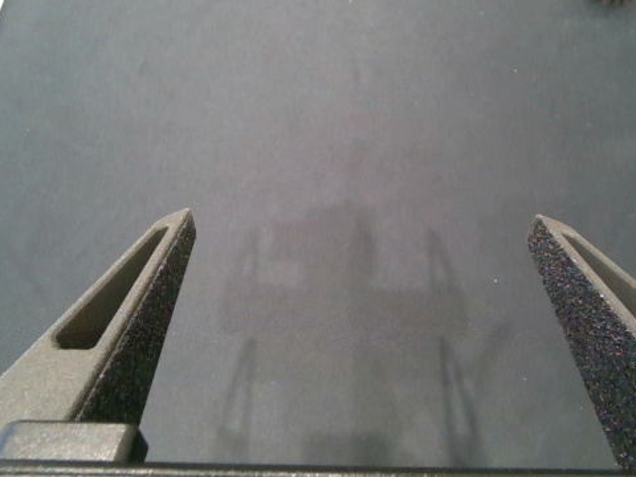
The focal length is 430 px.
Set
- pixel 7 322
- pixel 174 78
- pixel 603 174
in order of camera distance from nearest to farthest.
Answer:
pixel 7 322 < pixel 603 174 < pixel 174 78

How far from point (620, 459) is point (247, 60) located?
0.31 metres

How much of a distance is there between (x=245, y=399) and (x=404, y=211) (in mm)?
139

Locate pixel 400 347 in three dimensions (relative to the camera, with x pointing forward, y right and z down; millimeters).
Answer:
(228, 44, 58)

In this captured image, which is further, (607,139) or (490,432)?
(607,139)

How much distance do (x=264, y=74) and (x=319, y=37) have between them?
0.05 meters

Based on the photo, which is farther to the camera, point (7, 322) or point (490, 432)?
point (7, 322)

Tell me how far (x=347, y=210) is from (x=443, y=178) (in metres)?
0.06

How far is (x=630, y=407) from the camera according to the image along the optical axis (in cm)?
8.1

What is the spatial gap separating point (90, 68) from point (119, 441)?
32.8 cm

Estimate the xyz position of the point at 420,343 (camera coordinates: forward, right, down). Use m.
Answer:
(0.228, 0.055, 0.056)

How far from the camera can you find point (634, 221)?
0.831 feet

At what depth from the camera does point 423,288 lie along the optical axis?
0.24 meters

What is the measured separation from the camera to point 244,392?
0.728ft

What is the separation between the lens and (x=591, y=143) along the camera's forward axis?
27.6 centimetres

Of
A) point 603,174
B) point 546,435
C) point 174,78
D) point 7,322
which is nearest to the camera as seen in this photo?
point 546,435

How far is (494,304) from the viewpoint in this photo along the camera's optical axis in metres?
0.23

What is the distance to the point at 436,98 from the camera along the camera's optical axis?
294 millimetres

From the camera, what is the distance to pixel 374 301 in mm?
239

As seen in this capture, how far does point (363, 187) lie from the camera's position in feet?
0.88

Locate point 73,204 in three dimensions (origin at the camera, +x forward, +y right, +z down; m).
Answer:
(0.270, -0.152, -0.021)

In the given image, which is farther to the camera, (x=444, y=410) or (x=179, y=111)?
(x=179, y=111)

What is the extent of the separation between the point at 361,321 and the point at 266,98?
16.7cm
